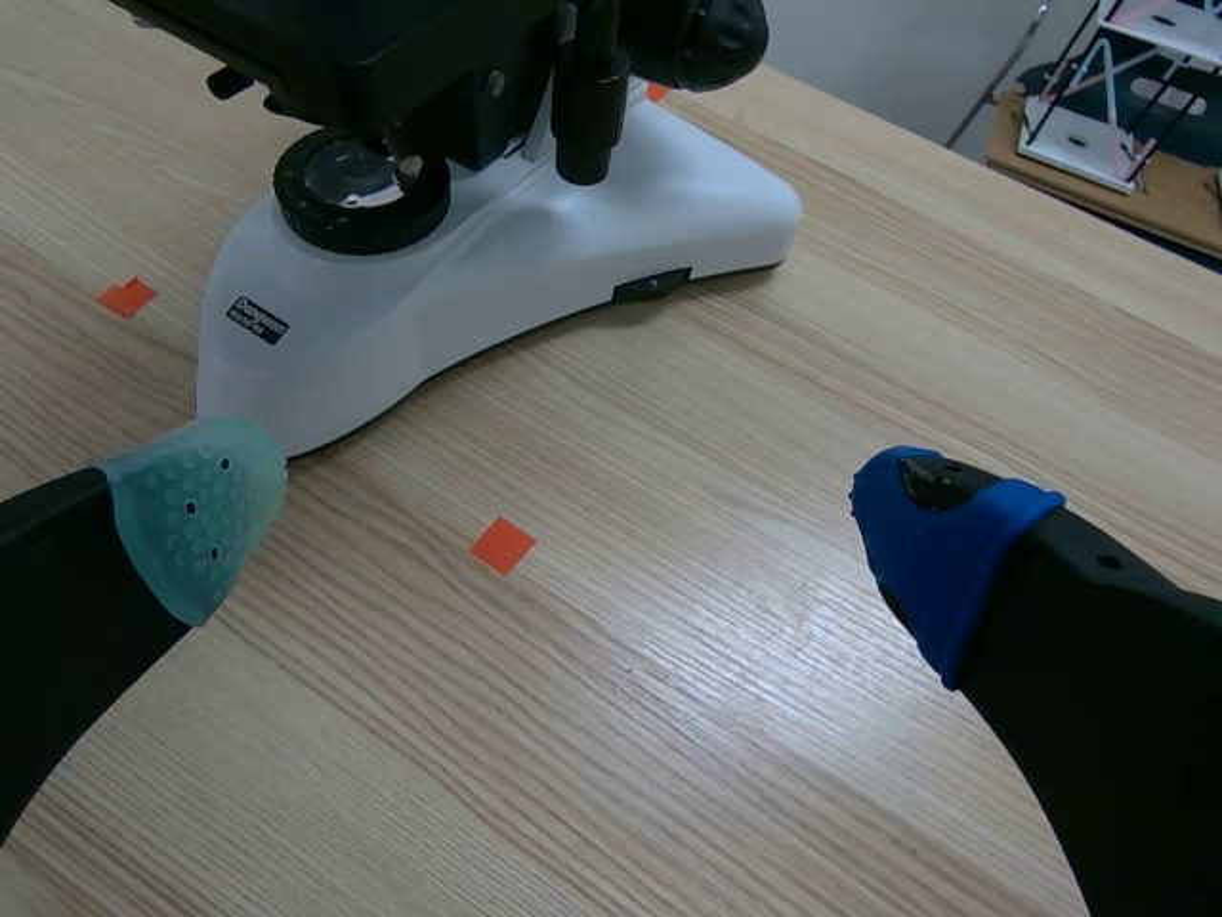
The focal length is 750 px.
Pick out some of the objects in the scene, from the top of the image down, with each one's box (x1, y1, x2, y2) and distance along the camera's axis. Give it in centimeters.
white and black microscope: [116, 0, 800, 455]; 30.0 cm
orange tape square: [97, 277, 157, 319]; 33.8 cm
orange tape square: [472, 518, 537, 575]; 30.1 cm

